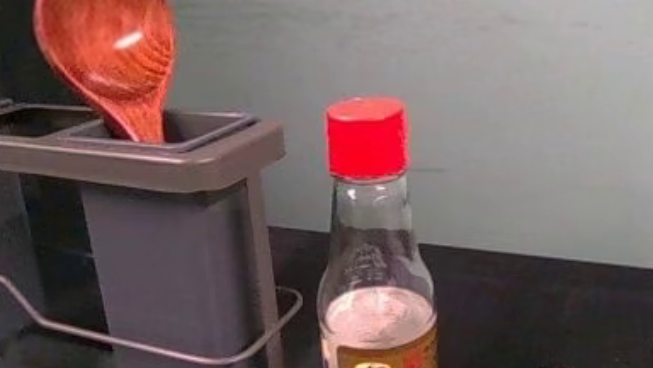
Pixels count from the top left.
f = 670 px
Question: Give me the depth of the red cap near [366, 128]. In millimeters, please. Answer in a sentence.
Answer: The red cap near [366, 128] has a depth from the camera of 230mm.

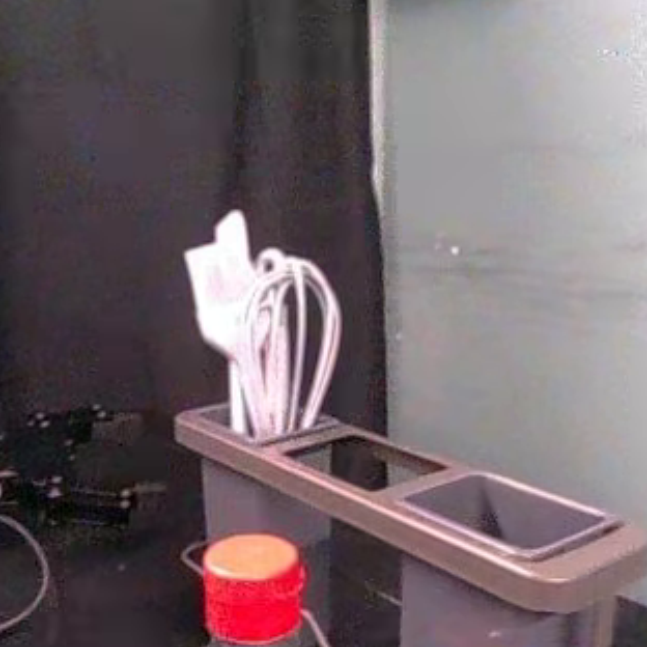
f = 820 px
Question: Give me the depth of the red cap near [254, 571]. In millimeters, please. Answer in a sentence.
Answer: The red cap near [254, 571] has a depth from the camera of 238mm.

